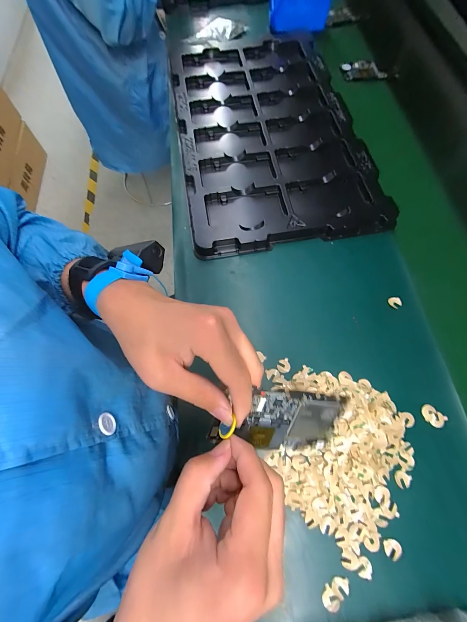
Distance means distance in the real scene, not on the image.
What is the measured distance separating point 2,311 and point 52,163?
176.7cm

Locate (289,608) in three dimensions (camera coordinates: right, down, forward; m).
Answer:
(0.057, 0.307, 0.274)

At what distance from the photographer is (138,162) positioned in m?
1.12

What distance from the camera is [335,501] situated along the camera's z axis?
0.991 ft

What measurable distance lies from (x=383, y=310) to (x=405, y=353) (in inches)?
2.63

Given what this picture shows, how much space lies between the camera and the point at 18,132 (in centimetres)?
117.9

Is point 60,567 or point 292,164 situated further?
point 292,164

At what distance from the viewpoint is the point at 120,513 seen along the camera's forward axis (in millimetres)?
243

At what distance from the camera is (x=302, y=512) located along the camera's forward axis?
0.30m

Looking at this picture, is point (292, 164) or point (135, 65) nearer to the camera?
point (292, 164)

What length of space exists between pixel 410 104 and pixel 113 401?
2.879 ft

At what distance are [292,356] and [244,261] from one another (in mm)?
166

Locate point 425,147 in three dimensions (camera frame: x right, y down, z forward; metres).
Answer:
(0.497, -0.423, 0.688)

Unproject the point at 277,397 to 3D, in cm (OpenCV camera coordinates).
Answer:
(3.8, 7.5, 22.9)

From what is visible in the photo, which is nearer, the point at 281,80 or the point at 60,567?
the point at 60,567

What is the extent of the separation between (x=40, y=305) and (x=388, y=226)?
0.48 metres

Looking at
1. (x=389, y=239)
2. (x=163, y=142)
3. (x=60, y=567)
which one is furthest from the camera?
(x=163, y=142)

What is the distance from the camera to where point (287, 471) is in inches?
12.38

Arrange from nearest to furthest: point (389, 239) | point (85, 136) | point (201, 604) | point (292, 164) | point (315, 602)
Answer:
point (201, 604)
point (315, 602)
point (389, 239)
point (292, 164)
point (85, 136)

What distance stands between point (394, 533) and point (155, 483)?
26.9 centimetres

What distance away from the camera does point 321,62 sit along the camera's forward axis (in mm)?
571

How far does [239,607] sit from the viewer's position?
0.14 meters

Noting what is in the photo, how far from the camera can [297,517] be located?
0.983ft
